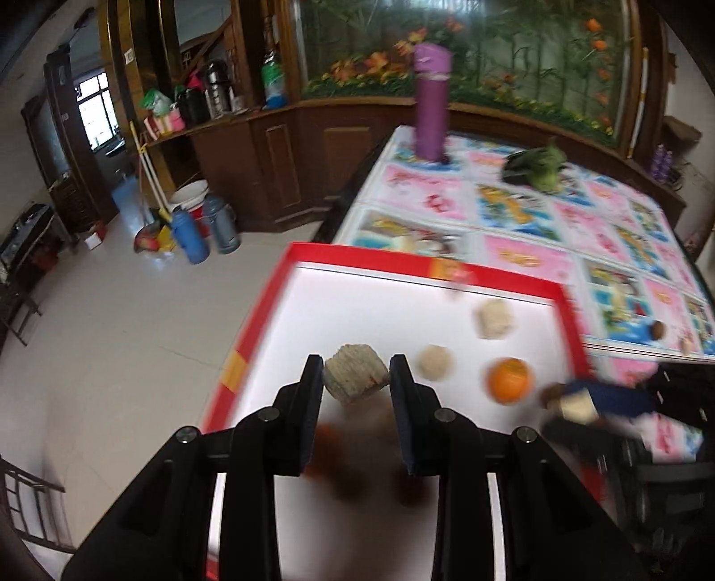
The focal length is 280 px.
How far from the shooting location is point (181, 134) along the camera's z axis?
107.6 cm

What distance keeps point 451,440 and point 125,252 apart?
2.492 m

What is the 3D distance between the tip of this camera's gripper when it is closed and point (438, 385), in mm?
74

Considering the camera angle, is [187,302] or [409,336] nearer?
[409,336]

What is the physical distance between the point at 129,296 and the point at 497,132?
220.9cm

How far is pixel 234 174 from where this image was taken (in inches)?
49.75

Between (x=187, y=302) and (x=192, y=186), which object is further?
(x=192, y=186)

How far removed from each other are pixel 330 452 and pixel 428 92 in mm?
483

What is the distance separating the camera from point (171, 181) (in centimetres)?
142.8

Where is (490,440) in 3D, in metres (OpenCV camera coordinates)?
(0.040, 0.043, 0.065)

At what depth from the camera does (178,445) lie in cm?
5.3

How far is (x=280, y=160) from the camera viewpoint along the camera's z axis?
1.247m

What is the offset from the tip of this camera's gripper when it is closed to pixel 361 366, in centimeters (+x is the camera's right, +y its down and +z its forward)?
(0.3, -0.8, -3.0)

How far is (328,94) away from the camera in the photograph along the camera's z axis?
1.052 metres

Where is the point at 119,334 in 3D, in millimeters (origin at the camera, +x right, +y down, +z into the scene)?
(-1314, 222, 1106)

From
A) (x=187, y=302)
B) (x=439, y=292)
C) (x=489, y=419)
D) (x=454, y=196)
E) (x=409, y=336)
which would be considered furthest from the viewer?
(x=187, y=302)

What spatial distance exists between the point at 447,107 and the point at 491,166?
0.137m

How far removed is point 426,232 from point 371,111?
1.054 m

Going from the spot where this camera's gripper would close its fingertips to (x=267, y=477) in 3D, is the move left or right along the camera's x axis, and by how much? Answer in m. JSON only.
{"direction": "left", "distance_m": 0.021}

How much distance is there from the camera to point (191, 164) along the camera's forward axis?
155.3 centimetres

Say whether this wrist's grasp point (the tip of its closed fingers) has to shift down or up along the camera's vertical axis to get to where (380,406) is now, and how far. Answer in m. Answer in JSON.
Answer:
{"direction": "down", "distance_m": 0.036}

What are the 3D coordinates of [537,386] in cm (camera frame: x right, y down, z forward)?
(13.7, 6.9, 16.4)

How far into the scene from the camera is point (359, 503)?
0.403 feet

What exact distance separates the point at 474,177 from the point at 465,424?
430 mm

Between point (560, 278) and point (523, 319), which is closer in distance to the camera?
point (523, 319)

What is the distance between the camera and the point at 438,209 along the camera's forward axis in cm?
32.8

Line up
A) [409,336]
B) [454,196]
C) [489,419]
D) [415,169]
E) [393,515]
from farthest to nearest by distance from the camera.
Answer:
[415,169]
[454,196]
[409,336]
[489,419]
[393,515]
